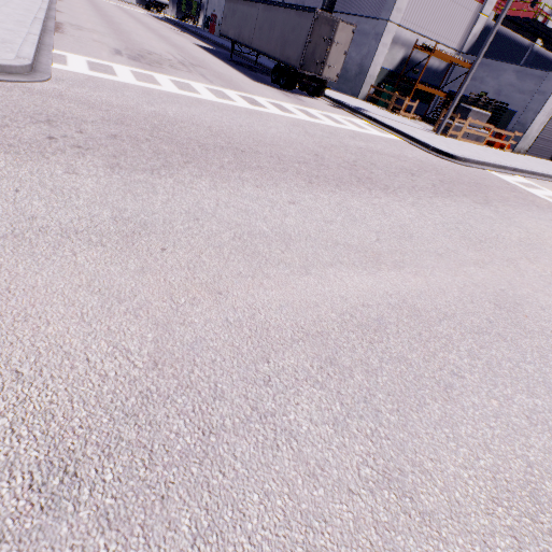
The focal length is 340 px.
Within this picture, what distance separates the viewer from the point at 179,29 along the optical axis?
4031cm

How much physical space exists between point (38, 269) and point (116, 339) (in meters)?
1.15

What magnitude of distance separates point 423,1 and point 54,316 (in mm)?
30498

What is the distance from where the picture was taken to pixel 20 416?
210 centimetres

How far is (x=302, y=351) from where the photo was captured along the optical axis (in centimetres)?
335

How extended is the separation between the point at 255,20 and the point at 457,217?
22302 mm

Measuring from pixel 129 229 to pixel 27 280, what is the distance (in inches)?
52.8

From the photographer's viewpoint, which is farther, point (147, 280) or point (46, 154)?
point (46, 154)

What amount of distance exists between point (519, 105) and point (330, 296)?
28.3 meters

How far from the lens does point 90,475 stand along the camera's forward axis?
6.51 ft

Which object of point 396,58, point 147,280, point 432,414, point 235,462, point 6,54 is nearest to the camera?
point 235,462

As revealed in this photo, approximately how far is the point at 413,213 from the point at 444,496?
20.9 feet

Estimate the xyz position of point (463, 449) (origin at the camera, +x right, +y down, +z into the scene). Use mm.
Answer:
(1564, 1452, 3008)

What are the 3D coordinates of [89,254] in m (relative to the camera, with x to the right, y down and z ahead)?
(-1.96, -0.23, 3.52)

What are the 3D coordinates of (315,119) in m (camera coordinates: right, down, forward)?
(1.65, -6.61, 14.58)

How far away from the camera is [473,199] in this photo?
1079 cm

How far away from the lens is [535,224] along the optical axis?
10436 mm

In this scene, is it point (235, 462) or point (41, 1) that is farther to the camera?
point (41, 1)

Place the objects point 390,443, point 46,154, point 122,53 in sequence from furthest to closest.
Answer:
point 122,53 > point 46,154 > point 390,443

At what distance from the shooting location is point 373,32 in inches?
952

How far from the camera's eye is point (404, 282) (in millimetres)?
5107

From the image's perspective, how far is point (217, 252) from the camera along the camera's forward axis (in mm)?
4278

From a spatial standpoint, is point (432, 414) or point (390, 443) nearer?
point (390, 443)
